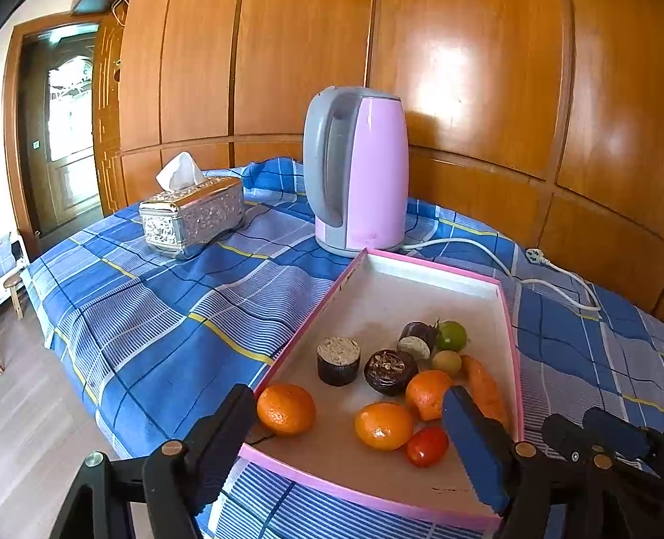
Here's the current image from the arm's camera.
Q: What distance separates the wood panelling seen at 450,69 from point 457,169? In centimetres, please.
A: 20.6
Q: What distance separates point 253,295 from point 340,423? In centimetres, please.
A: 19.9
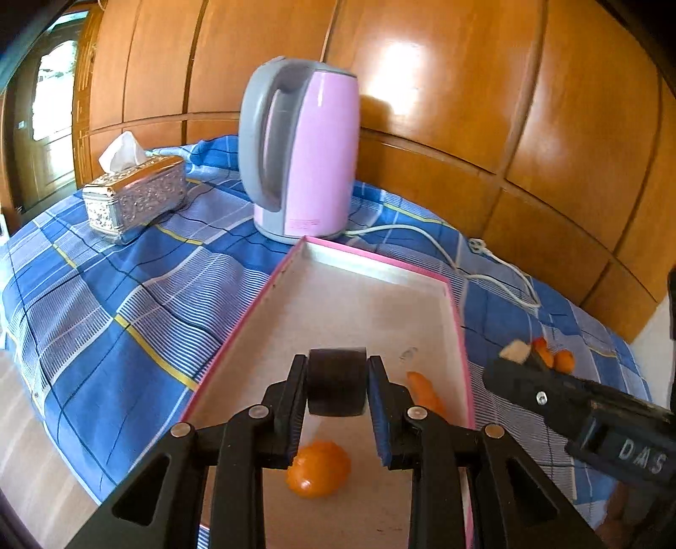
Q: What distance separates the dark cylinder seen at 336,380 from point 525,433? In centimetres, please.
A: 23.0
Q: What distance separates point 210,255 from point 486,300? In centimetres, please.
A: 37.0
